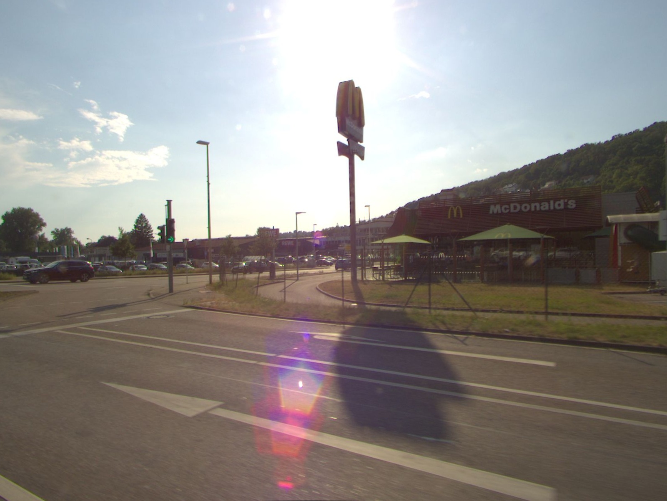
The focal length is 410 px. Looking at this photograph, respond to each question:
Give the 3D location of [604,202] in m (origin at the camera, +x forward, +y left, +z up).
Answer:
(29.56, -18.64, 3.15)

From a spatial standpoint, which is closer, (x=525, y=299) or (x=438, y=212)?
(x=525, y=299)

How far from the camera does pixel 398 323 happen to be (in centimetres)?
911

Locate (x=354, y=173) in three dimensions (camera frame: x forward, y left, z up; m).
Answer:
(25.52, -1.25, 4.58)

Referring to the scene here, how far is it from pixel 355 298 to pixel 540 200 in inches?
794

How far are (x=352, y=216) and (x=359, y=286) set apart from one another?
472 centimetres

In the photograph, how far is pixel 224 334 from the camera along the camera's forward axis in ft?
27.2

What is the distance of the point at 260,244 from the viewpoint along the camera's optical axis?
65464 mm

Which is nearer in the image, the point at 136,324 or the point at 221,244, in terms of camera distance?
the point at 136,324

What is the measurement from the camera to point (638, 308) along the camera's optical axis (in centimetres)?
1269

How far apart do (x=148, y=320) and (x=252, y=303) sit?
344cm

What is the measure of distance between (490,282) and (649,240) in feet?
24.0

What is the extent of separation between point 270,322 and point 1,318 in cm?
731

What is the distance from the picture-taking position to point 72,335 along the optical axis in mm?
8062

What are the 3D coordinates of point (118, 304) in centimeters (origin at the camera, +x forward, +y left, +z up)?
(1392, 759, -184)

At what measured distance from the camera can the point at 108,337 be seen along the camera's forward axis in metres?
7.85

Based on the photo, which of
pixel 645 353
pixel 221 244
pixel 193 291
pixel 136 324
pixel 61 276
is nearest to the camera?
pixel 645 353

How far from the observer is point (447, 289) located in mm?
19499

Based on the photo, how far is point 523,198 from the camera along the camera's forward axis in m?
31.6

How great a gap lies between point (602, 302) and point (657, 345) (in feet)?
26.2

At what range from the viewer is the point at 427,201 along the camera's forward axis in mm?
35331

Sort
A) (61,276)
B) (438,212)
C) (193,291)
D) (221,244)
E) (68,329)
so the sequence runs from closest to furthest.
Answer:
(68,329), (193,291), (61,276), (438,212), (221,244)

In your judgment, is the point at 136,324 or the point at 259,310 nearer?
the point at 136,324
